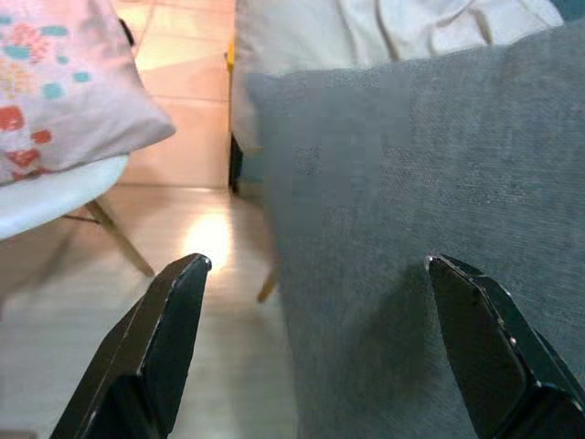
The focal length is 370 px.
pixel of the grey fabric:
(x=411, y=183)
lens-to-surface at (x=248, y=321) distance (centimeters):
89.8
distance between the surface at (x=526, y=176) and the surface at (x=95, y=80) (centimeters):
62.2
